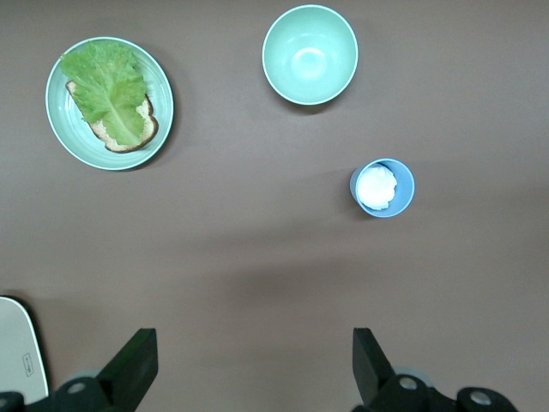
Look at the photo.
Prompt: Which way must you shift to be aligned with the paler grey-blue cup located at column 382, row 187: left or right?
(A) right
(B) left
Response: A

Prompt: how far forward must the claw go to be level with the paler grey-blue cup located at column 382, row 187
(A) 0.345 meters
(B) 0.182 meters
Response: A

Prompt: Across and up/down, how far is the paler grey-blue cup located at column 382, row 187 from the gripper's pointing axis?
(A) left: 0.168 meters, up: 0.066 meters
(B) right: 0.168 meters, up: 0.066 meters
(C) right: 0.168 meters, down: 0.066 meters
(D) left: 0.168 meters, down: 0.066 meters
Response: B

